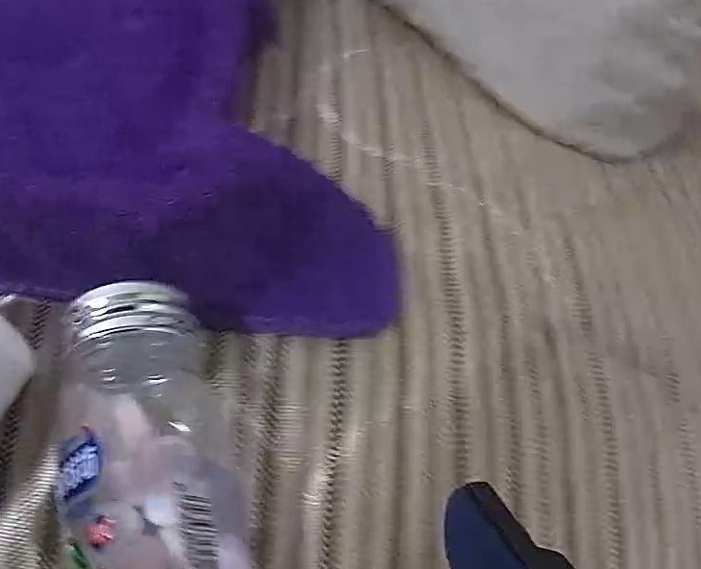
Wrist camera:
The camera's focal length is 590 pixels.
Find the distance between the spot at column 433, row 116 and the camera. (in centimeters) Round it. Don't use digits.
Twenty-two centimetres
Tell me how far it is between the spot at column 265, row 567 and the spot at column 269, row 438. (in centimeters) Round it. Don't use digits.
Three centimetres
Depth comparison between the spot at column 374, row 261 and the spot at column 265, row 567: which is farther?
The spot at column 374, row 261
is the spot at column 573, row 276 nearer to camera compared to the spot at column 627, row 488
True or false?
False
